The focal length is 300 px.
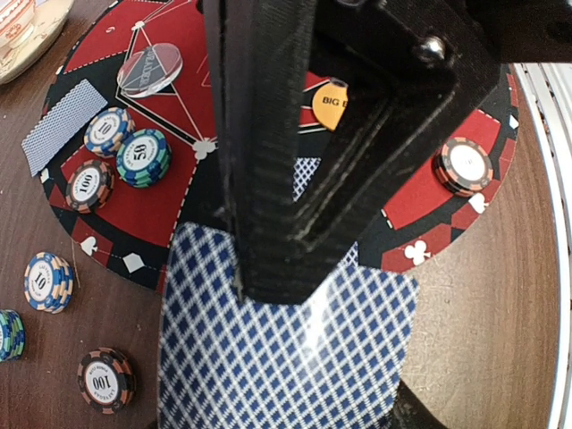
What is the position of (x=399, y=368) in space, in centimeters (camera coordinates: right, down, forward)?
(2.7, 3.6, 6.6)

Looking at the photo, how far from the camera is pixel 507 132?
19.1cm

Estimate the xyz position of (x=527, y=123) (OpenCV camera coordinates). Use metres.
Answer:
(0.202, -0.086, 0.197)

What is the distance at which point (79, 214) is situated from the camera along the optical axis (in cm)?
18.1

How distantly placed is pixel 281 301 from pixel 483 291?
0.155m

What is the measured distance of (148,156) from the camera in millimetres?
181

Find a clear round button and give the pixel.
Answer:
(149, 69)

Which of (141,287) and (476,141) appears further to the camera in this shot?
(476,141)

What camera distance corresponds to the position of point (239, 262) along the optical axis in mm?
60

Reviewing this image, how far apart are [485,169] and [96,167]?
268 millimetres

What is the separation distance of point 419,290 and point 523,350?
0.089 m

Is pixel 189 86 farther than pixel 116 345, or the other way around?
pixel 189 86

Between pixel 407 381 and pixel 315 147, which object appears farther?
pixel 315 147

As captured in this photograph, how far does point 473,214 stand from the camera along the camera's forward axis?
0.171 metres

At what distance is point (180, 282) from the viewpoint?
0.061 m

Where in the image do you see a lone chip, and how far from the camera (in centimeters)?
(463,165), 17.2 centimeters

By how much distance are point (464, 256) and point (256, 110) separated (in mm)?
169

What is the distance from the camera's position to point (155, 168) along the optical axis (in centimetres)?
17.9

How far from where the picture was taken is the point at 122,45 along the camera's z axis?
24.1cm

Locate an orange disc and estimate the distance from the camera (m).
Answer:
[330, 103], 0.196 m
